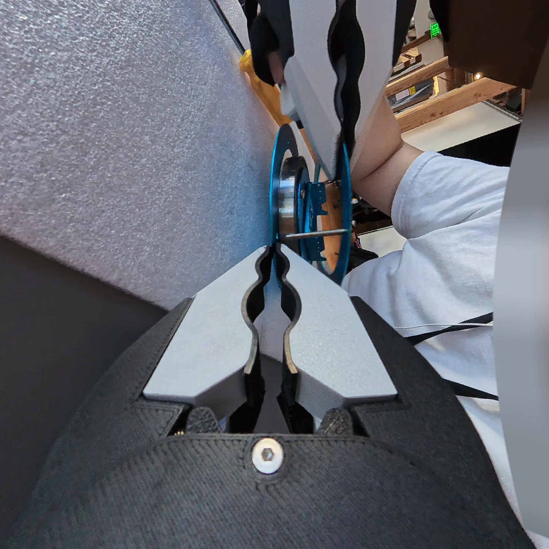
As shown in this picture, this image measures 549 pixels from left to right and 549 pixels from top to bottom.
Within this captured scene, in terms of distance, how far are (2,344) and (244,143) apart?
18.6cm

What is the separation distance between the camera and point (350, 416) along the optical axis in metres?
0.061

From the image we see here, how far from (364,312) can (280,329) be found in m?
0.116

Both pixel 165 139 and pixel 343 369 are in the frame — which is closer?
pixel 343 369

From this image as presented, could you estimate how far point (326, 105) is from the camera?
13.7 centimetres

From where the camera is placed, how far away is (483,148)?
15.970ft

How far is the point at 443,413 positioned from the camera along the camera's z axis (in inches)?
2.38

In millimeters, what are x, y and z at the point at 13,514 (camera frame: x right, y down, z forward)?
(-64, 59, 67)

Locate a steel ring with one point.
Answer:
(287, 191)

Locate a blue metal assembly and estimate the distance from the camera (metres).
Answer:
[312, 201], 0.172 metres

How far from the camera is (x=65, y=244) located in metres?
0.086

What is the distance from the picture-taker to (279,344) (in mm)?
193

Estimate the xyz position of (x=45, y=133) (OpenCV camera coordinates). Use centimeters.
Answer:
(-7.5, -4.7, 8.7)

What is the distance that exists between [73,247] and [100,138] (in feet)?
0.151

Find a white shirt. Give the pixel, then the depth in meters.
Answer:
(439, 246), 0.299 meters

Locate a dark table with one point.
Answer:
[28, 331]

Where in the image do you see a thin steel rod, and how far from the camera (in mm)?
(315, 234), 141 mm

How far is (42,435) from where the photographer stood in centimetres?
7.4

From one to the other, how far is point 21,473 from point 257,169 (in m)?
0.206

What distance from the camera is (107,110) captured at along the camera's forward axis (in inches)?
4.24

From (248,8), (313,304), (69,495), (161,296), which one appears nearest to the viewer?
(69,495)

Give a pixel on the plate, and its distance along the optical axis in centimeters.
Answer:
[273,174], 14.4 centimeters

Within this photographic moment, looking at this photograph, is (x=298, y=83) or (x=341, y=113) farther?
(x=341, y=113)
